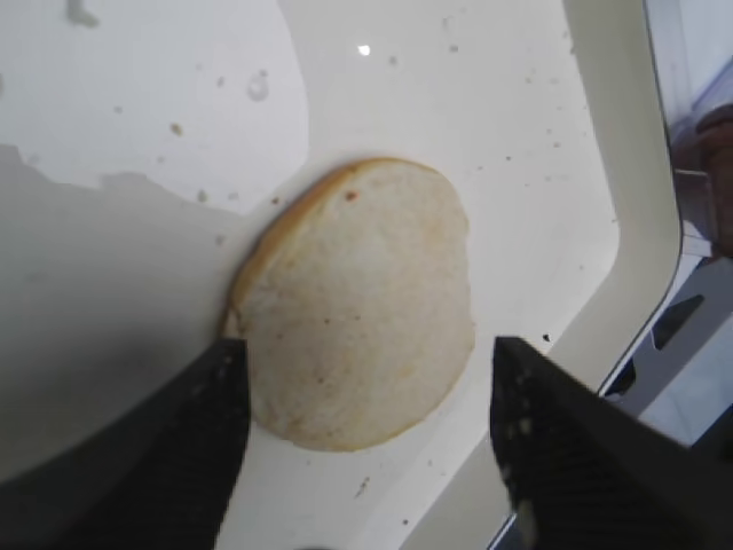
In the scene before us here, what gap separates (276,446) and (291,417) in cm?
1.8

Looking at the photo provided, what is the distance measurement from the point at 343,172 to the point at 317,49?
3.2 centimetres

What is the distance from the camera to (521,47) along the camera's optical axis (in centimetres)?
19.1

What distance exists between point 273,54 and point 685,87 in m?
0.165

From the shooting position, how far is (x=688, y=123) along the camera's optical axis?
0.229 m

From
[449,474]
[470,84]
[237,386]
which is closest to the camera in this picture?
[237,386]

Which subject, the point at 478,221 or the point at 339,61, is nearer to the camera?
the point at 339,61

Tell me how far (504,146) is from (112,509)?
16.9 cm

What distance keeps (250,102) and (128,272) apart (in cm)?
4.9

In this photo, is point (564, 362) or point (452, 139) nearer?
point (452, 139)

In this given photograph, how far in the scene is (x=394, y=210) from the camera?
0.520 ft

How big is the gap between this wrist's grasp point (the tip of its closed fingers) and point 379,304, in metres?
0.044

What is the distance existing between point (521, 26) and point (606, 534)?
0.537ft

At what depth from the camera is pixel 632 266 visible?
10.32 inches

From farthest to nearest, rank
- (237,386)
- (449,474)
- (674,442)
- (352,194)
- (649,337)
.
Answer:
(649,337) > (449,474) > (352,194) > (237,386) > (674,442)

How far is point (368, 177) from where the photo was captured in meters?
0.152

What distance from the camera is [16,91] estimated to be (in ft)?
0.358

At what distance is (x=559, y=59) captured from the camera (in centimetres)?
20.5

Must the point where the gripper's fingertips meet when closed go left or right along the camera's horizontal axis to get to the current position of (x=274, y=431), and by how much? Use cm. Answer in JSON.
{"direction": "left", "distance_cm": 2.7}

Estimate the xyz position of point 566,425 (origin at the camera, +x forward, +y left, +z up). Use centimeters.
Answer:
(8.3, -2.9, -2.6)

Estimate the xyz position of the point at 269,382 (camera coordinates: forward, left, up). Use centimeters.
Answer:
(15.1, 2.6, -3.6)

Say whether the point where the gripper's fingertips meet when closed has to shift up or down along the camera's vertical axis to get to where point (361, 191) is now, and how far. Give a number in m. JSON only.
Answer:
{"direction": "up", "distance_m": 0.043}

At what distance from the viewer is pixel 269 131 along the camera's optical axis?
0.143 m

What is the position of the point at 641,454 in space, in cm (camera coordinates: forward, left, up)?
(7.2, -3.5, -2.6)

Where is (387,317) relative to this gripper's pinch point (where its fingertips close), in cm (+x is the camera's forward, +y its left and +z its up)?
(4.6, -0.5, 0.7)

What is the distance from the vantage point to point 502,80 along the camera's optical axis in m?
0.189

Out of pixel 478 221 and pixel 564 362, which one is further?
pixel 564 362
